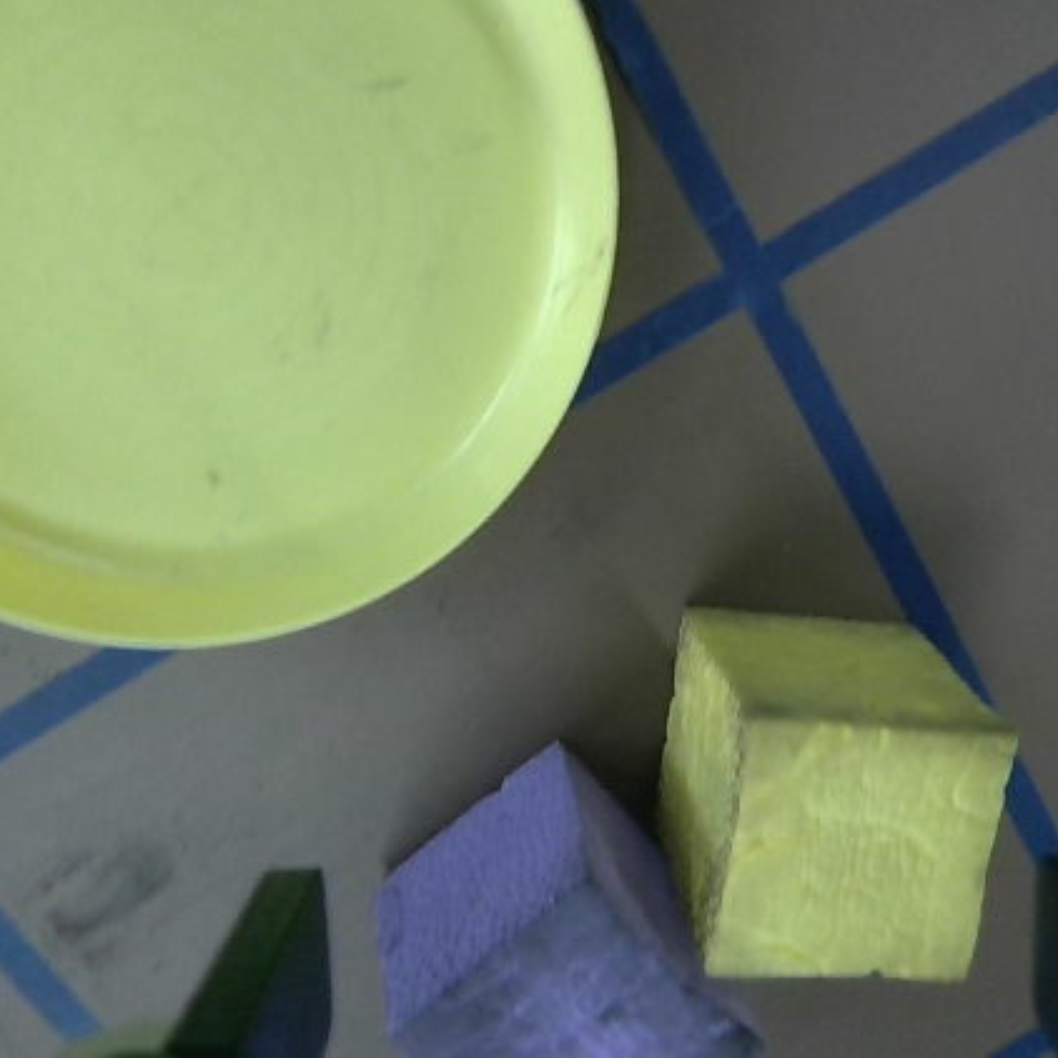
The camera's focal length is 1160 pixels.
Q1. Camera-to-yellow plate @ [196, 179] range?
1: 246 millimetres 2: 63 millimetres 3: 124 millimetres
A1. 1

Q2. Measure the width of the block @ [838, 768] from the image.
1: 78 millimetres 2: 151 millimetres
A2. 1

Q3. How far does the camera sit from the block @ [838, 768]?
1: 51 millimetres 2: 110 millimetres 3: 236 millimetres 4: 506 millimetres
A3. 3

